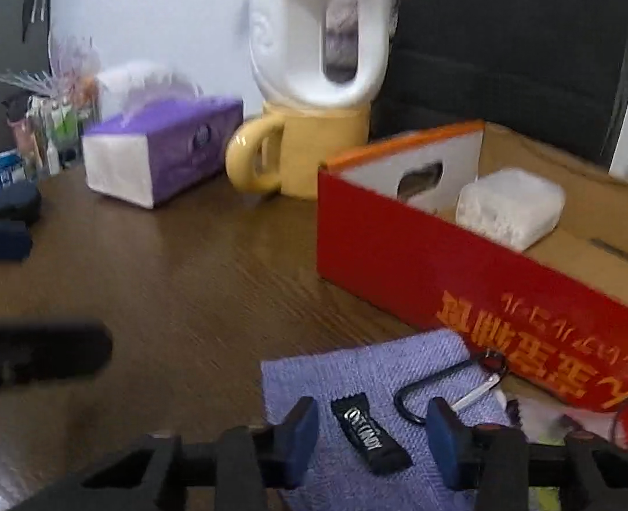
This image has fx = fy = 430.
<question>Depth to the surface at (378,99), please. (Unit: centimetres)</question>
<answer>That's 48.5 centimeters.</answer>
<question>I want to know how far the surface at (189,266) is from the camera. (Unit: centimetres)</question>
<answer>It's roughly 28.0 centimeters from the lens.</answer>
<question>How far is the surface at (378,99) located from the surface at (182,58)? (Unit: centimetres)</question>
<answer>Just about 73.0 centimeters.</answer>
<question>Can you estimate how far the surface at (606,427) is from the surface at (475,34)? (Unit: centimetres)</question>
<answer>Roughly 38.3 centimeters in a straight line.</answer>
<question>Can you estimate how far the surface at (362,214) is from the surface at (189,266)? (Unit: centimetres)</question>
<answer>Best guess: 12.6 centimeters.</answer>
<question>Depth of the surface at (182,58) from the viewer? (Unit: centimetres)</question>
<answer>Somewhere near 99.1 centimeters.</answer>
